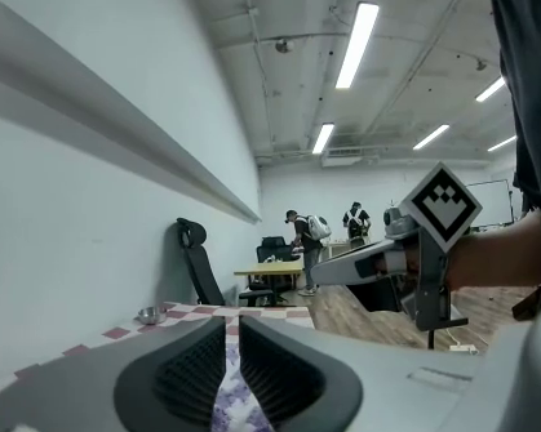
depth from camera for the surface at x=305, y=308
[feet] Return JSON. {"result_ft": 2.3}
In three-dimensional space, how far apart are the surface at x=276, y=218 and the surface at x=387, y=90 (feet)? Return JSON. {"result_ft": 11.5}
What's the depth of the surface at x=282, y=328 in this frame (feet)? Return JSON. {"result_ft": 0.3}
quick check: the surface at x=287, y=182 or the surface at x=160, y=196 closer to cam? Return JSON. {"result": "surface at x=160, y=196"}
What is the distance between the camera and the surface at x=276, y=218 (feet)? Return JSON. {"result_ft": 16.1}
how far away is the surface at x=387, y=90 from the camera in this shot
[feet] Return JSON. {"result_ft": 9.4}
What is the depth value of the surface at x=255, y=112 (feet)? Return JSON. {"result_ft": 10.4}
